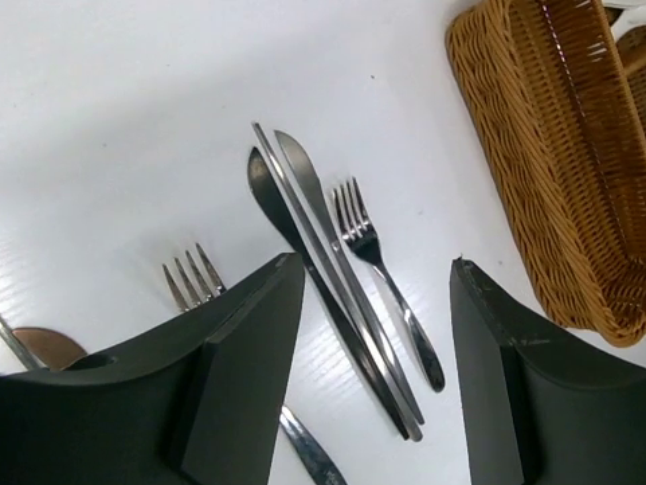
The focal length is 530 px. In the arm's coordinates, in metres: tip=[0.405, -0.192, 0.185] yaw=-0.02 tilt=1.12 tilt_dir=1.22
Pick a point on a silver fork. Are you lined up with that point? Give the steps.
Silver fork: pixel (317, 462)
Where the gripper would land, going straight down: (210, 272)
Error right in the image: about 0.070 m
Error up in the image: about -0.113 m
Image right, in the arm's axes = (cos(yaw), sin(yaw)) = (cos(-0.02), sin(-0.02)) = (1.000, -0.020)
Image up, in the arm's axes = (-sin(yaw), cos(yaw)) = (0.020, 1.000)
Move = error right * image right + error up * image up = 0.070 * (1.000, -0.020) + (-0.113) * (0.020, 1.000) = (0.068, -0.114) m
Target = tip + move = (0.405, -0.192) + (0.068, -0.114) = (0.473, -0.306) m
Distance to move = sqrt(0.068^2 + (-0.114)^2) = 0.133 m
Lined up (within 0.02 m)? 0.133 >= 0.02, so no
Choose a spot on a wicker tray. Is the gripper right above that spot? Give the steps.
Wicker tray: pixel (591, 124)
Where the gripper would land, going straight down: (210, 272)
Error right in the image: about 0.310 m
Error up in the image: about 0.133 m
Image right, in the arm's axes = (cos(yaw), sin(yaw)) = (cos(-0.02), sin(-0.02)) = (1.000, -0.020)
Image up, in the arm's axes = (-sin(yaw), cos(yaw)) = (0.020, 1.000)
Move = error right * image right + error up * image up = 0.310 * (1.000, -0.020) + 0.133 * (0.020, 1.000) = (0.313, 0.127) m
Target = tip + move = (0.405, -0.192) + (0.313, 0.127) = (0.718, -0.065) m
Distance to move = sqrt(0.313^2 + 0.127^2) = 0.338 m
Lined up (within 0.02 m)? 0.338 >= 0.02, so no
